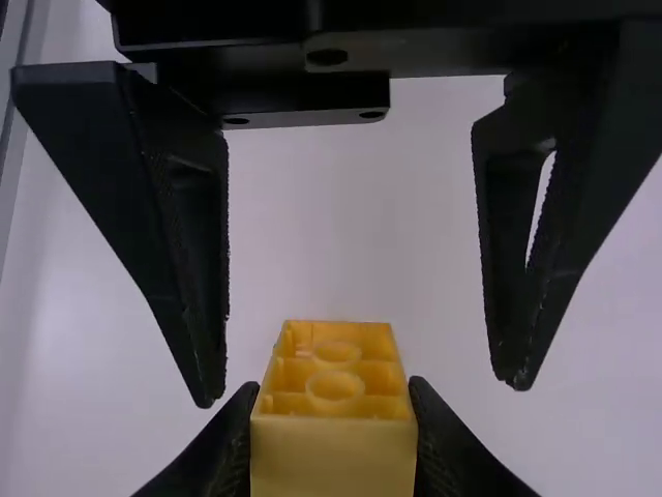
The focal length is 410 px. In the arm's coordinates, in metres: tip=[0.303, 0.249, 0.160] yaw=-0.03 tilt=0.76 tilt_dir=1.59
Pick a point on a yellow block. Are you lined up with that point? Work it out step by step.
Yellow block: pixel (333, 456)
Where the gripper would land if lowered straight down: (335, 402)
Offset right in the picture ≈ 0.000 m
Offset up in the picture ≈ -0.009 m
Picture right, in the arm's axes = (cos(yaw), sin(yaw)) = (cos(-0.03), sin(-0.03)) = (1.000, -0.030)
Picture up, in the arm's axes = (-sin(yaw), cos(yaw)) = (0.030, 1.000)
Move = offset right · picture right + offset up · picture up = 0.000 · (1.000, -0.030) + (-0.009) · (0.030, 1.000) = (0.000, -0.009) m
Goal = tip + move = (0.303, 0.249) + (0.000, -0.009) = (0.303, 0.240) m
Length of the move = √(0.000² + (-0.009)²) = 0.009 m
Lined up (within 0.02 m)? 0.009 < 0.02, so yes
